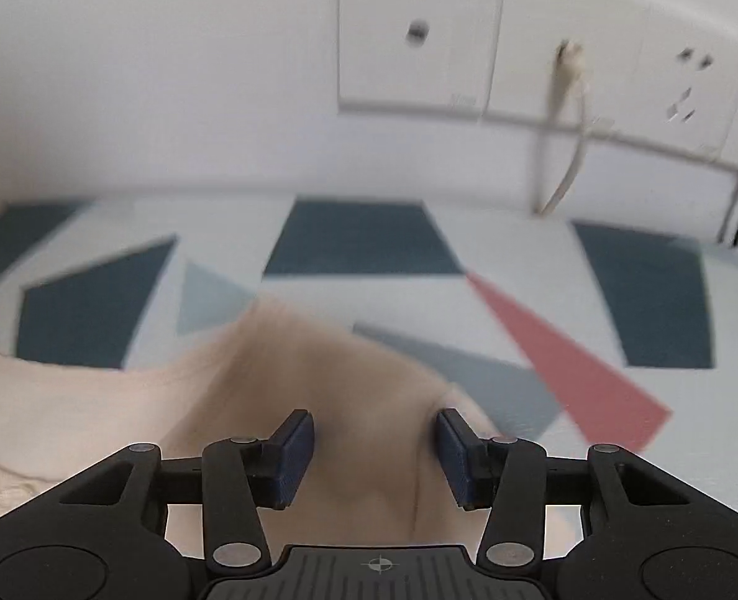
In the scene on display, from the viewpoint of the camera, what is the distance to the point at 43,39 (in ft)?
0.735

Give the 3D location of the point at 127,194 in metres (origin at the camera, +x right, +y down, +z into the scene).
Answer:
(-0.159, -0.070, 0.271)

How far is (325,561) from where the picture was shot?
0.056 meters

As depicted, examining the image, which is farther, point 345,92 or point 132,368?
point 345,92

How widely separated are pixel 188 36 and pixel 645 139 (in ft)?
0.910

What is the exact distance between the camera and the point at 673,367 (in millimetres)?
177

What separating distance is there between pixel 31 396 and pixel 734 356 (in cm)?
33.4

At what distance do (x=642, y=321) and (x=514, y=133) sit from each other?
12.4cm

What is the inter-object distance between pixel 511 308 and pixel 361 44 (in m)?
0.154

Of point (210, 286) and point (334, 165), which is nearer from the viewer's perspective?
point (210, 286)

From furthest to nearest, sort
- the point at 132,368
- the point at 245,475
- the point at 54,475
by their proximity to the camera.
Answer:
the point at 132,368 > the point at 54,475 > the point at 245,475

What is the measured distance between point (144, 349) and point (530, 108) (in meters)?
0.229

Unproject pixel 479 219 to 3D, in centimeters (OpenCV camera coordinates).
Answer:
(6.0, -4.5, 24.8)

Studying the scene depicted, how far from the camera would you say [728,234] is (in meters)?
0.265

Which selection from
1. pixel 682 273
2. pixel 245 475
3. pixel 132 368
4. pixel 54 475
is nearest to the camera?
pixel 245 475

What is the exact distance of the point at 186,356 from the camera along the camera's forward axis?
7.01 inches

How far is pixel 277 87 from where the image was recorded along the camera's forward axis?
0.243m

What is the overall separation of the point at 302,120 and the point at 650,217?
0.759ft

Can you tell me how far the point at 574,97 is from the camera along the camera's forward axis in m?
0.220

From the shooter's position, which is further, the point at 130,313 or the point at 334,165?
the point at 334,165

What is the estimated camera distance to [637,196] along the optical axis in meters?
0.257

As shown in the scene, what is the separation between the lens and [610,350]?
18.5 cm

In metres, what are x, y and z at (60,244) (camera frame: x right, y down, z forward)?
(-0.187, -0.035, 0.236)
